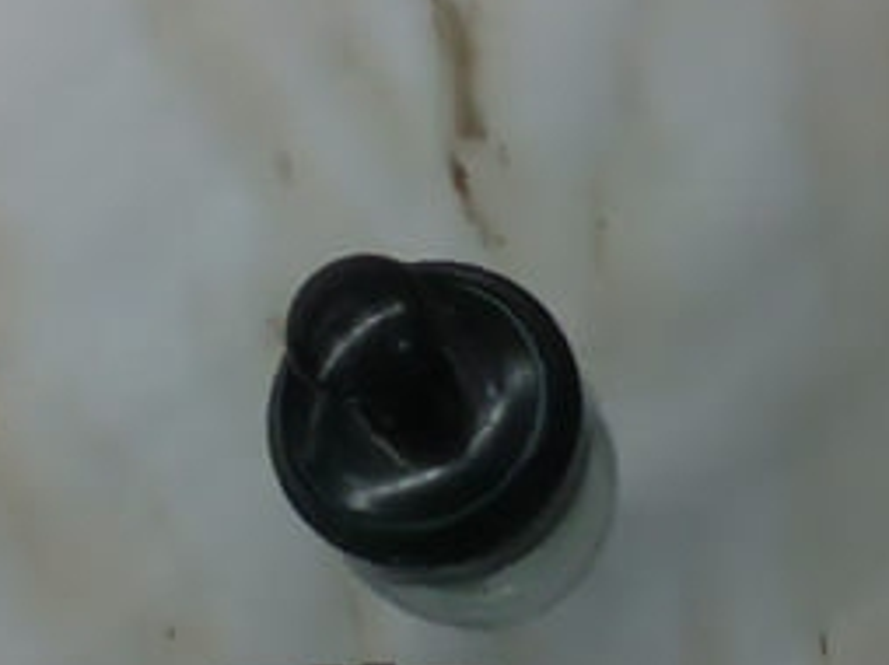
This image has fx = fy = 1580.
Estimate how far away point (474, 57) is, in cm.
41.5
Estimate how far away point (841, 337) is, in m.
0.42
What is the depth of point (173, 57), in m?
0.41
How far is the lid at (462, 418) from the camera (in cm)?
31.0
